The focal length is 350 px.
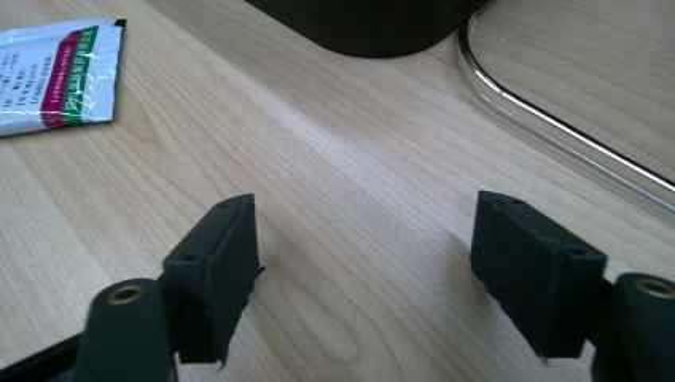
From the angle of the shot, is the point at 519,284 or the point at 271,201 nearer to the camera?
the point at 519,284

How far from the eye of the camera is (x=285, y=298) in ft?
0.340

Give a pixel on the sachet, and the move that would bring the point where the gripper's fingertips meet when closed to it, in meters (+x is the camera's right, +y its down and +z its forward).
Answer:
(54, 75), offset (-0.128, -0.055, 0.032)

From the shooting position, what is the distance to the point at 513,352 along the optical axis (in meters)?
0.095

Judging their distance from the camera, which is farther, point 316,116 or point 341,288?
point 316,116

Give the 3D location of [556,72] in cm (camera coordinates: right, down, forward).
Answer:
(9.2, -5.0, 14.5)

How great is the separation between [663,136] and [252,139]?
15.3 cm

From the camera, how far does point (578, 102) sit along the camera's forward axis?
136mm

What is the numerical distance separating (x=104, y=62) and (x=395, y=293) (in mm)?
155

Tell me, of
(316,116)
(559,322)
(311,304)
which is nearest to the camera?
(559,322)

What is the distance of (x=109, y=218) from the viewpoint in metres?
0.118

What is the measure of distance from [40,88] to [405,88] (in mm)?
150

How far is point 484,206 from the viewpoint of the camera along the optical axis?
8.4cm

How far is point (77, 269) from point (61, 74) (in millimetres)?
90

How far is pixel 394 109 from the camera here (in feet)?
0.451

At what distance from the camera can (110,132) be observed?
5.36 inches

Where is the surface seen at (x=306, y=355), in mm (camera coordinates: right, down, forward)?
(-8, 46, 96)

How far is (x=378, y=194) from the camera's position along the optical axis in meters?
0.119
